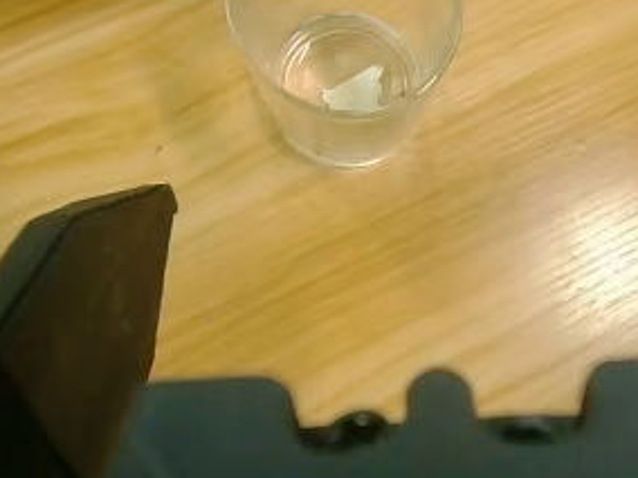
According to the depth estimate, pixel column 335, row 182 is 28.0 cm from the camera.
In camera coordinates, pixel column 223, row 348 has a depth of 27.4 cm.
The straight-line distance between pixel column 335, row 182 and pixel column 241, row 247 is 4.7 cm.
